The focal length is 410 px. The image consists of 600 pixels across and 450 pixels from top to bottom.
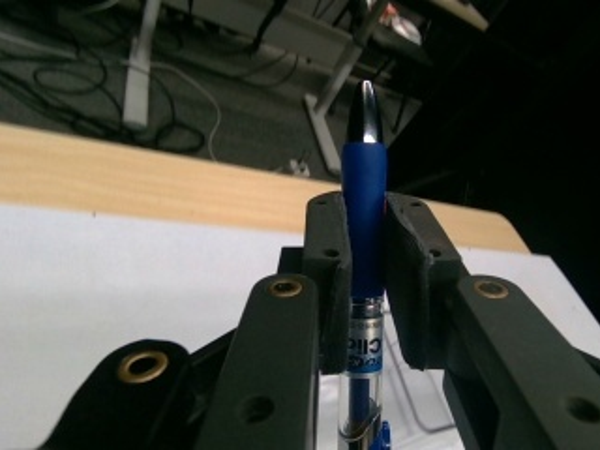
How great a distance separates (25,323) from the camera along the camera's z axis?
0.233m

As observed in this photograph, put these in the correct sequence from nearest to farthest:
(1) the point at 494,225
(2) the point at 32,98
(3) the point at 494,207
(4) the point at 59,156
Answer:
(4) the point at 59,156, (1) the point at 494,225, (2) the point at 32,98, (3) the point at 494,207

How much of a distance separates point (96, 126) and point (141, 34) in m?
0.413

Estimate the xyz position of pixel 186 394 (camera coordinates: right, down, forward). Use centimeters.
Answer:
(-1.6, 2.5, 6.1)

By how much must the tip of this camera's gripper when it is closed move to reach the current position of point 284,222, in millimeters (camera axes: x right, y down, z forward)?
(-34, -5, 287)

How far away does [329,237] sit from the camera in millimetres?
84

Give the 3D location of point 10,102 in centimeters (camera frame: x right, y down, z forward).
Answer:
(-78.2, -33.3, 117.1)

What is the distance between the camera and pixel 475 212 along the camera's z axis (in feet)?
1.933

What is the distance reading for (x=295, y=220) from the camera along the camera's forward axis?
1.330 ft

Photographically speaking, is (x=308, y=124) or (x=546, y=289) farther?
(x=308, y=124)

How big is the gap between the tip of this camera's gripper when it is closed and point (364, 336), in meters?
0.030

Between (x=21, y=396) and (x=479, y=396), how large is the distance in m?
0.227

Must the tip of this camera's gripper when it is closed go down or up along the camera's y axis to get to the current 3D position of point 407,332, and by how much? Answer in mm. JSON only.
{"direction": "down", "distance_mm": 20}

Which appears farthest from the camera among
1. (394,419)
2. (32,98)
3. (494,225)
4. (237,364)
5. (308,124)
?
(308,124)

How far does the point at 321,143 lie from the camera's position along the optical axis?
171.8cm

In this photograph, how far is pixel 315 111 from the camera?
1.851m

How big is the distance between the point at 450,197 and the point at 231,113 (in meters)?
0.899

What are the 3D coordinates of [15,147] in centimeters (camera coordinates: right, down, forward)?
(-21.3, -5.9, 32.5)

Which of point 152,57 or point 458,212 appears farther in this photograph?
point 152,57

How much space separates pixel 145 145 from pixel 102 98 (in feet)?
0.724

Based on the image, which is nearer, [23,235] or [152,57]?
[23,235]

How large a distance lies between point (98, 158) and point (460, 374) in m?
0.352

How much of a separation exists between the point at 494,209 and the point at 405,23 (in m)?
1.130

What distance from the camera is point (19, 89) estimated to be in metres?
1.213

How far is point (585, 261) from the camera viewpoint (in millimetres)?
1108

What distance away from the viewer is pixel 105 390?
0.057 m

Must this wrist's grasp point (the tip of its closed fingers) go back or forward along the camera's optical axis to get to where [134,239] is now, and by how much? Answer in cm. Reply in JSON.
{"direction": "forward", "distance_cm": 18.6}
